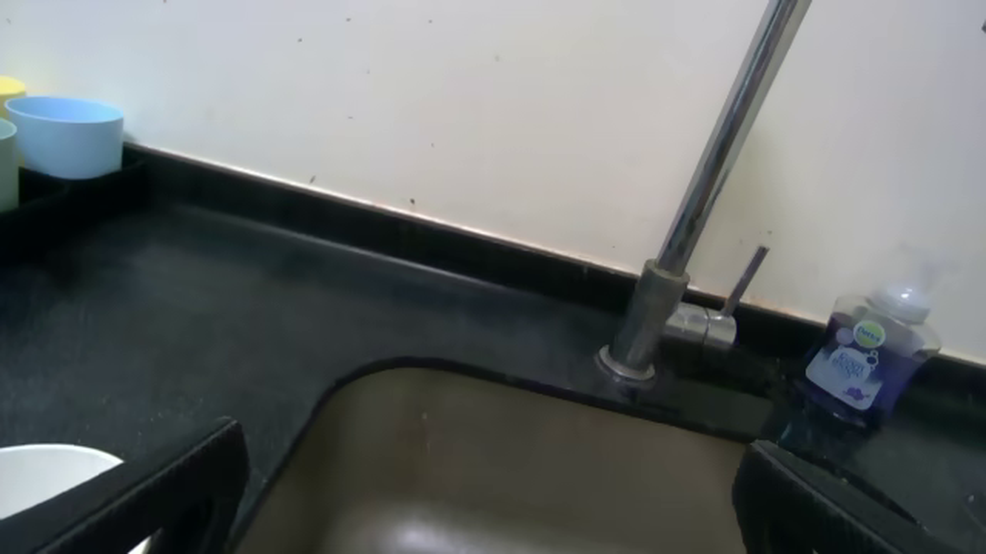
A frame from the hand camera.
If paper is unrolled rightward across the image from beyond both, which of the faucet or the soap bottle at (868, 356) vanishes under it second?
the soap bottle
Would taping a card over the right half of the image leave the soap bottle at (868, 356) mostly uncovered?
no
